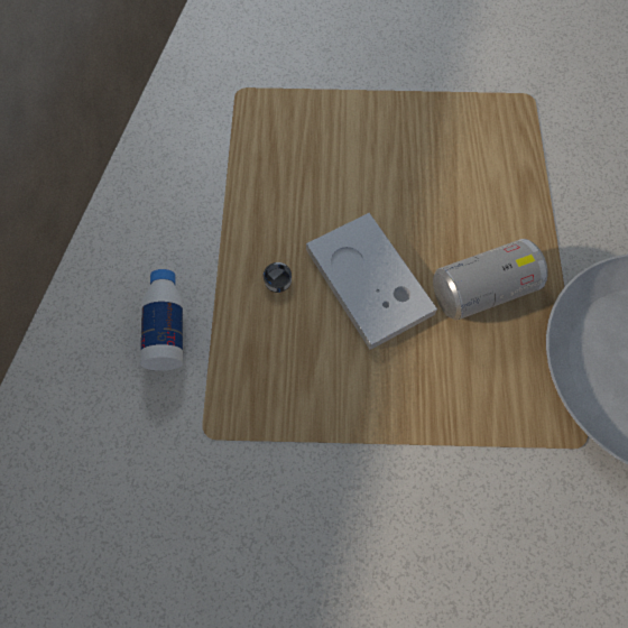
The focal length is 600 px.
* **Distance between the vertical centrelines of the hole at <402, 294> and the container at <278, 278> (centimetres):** 16
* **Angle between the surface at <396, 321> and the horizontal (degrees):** 0
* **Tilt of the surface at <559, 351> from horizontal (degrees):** 31
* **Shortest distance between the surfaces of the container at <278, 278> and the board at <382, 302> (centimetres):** 3
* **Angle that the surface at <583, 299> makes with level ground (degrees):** 28
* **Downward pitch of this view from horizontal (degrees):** 67
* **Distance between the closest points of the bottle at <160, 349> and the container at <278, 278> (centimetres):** 10
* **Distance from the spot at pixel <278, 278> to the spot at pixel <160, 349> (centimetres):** 18
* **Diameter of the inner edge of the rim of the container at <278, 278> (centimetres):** 3
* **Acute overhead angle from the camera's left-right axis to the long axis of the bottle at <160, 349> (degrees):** 85
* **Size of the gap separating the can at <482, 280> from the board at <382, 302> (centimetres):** 1
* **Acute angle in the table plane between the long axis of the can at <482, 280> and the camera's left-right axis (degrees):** 21
